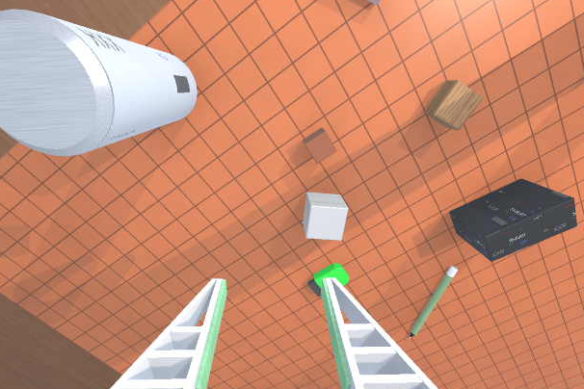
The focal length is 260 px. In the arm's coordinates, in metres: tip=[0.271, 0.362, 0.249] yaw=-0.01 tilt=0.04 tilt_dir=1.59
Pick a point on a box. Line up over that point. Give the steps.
Box: pixel (514, 219)
Spot straight below the gripper: (274, 157)
Offset right in the image ≈ 0.209 m
Offset up in the image ≈ -0.041 m
Image right, in the arm's axes = (cos(yaw), sin(yaw)) = (cos(-0.01), sin(-0.01)) = (1.000, -0.010)
Image up, in the arm's axes = (-sin(yaw), cos(yaw)) = (0.010, 1.000)
Move = offset right * image right + offset up * image up = 0.209 * (1.000, -0.010) + (-0.041) * (0.010, 1.000) = (0.209, -0.043) m
New position = tip + move = (0.271, 0.362) + (0.209, -0.043) = (0.480, 0.319) m
Length of the move = sqrt(0.209^2 + (-0.043)^2) = 0.213 m
Lined up already (within 0.02 m)? 0.213 >= 0.02, so no
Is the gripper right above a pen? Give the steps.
Pen: pixel (434, 300)
Spot straight below the gripper: (274, 157)
Offset right in the image ≈ 0.193 m
Offset up in the image ≈ -0.172 m
Image right, in the arm's axes = (cos(yaw), sin(yaw)) = (cos(-0.01), sin(-0.01)) = (1.000, -0.010)
Image up, in the arm's axes = (-sin(yaw), cos(yaw)) = (0.010, 1.000)
Move = offset right * image right + offset up * image up = 0.193 * (1.000, -0.010) + (-0.172) * (0.010, 1.000) = (0.191, -0.174) m
New position = tip + move = (0.271, 0.362) + (0.191, -0.174) = (0.462, 0.188) m
Length of the move = sqrt(0.191^2 + (-0.174)^2) = 0.258 m
Lined up (within 0.02 m)? 0.258 >= 0.02, so no
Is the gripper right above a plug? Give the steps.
Plug: pixel (329, 272)
Spot straight below the gripper: (274, 157)
Offset right in the image ≈ 0.060 m
Offset up in the image ≈ -0.125 m
Image right, in the arm's axes = (cos(yaw), sin(yaw)) = (cos(-0.01), sin(-0.01)) = (1.000, -0.010)
Image up, in the arm's axes = (-sin(yaw), cos(yaw)) = (0.010, 1.000)
Move = offset right * image right + offset up * image up = 0.060 * (1.000, -0.010) + (-0.125) * (0.010, 1.000) = (0.059, -0.126) m
New position = tip + move = (0.271, 0.362) + (0.059, -0.126) = (0.330, 0.236) m
Length of the move = sqrt(0.059^2 + (-0.126)^2) = 0.139 m
Lined up (within 0.02 m)? 0.139 >= 0.02, so no
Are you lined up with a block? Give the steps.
Block: pixel (319, 145)
Spot straight below the gripper: (274, 157)
Offset right in the image ≈ 0.039 m
Offset up in the image ≈ 0.016 m
Image right, in the arm's axes = (cos(yaw), sin(yaw)) = (cos(-0.01), sin(-0.01)) = (1.000, -0.010)
Image up, in the arm's axes = (-sin(yaw), cos(yaw)) = (0.010, 1.000)
Move = offset right * image right + offset up * image up = 0.039 * (1.000, -0.010) + 0.016 * (0.010, 1.000) = (0.039, 0.016) m
New position = tip + move = (0.271, 0.362) + (0.039, 0.016) = (0.310, 0.378) m
Length of the move = sqrt(0.039^2 + 0.016^2) = 0.042 m
Lined up (within 0.02 m)? 0.042 >= 0.02, so no
